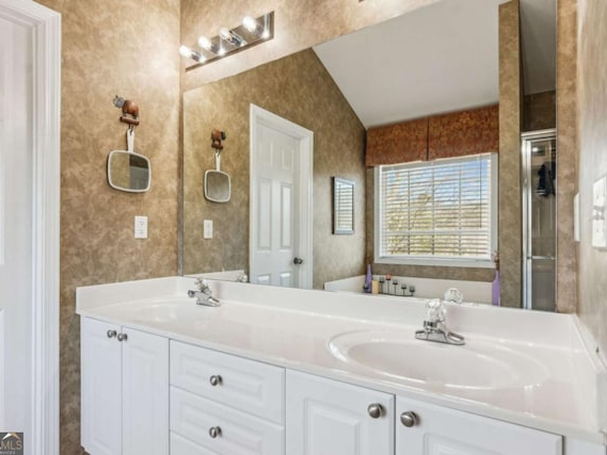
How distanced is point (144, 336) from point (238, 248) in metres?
0.63

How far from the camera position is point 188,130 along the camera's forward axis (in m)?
2.04

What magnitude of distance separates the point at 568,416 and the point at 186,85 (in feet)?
6.87

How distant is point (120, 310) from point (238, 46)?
4.46ft

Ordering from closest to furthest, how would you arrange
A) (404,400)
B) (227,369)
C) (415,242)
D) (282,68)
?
(404,400)
(227,369)
(415,242)
(282,68)

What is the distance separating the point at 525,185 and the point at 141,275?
1704 millimetres

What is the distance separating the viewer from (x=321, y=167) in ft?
5.22

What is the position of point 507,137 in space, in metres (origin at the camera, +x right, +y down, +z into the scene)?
(0.65, -0.29, 1.22)

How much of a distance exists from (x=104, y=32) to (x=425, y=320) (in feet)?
6.07

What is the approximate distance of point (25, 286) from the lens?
1534 mm

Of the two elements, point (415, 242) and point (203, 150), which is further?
point (203, 150)

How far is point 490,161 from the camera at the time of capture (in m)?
1.25

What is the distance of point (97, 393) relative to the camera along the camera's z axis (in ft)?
5.11

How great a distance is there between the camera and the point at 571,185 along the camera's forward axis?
3.68ft

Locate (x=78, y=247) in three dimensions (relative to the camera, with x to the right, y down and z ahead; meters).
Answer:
(-0.98, 0.09, 1.62)

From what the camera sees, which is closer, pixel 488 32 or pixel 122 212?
pixel 488 32

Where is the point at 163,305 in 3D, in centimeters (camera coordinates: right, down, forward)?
(-68, 38, 181)

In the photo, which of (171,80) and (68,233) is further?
(171,80)

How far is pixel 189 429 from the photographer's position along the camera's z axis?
49.0 inches

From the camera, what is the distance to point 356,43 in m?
1.50

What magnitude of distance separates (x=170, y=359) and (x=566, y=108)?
1492 mm

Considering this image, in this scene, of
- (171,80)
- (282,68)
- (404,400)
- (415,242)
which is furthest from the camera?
(171,80)

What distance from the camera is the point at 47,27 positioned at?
1.52 meters
